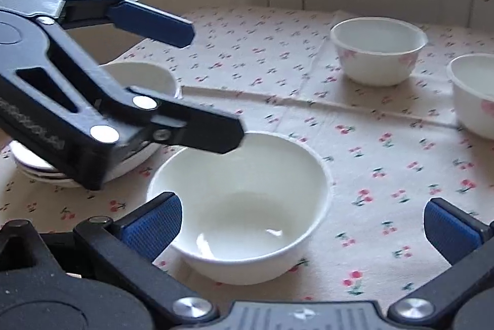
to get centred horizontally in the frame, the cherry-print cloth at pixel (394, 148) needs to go left.
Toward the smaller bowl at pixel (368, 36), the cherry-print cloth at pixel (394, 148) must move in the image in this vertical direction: up.
